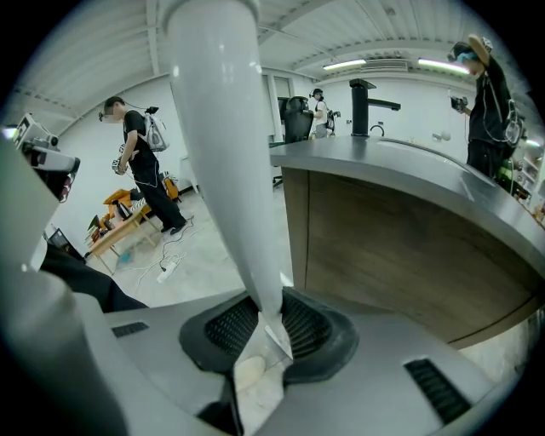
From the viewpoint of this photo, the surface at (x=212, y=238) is 1.24 m away.
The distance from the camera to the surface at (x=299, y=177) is 0.16 m.
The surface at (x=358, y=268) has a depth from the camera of 0.16 m.
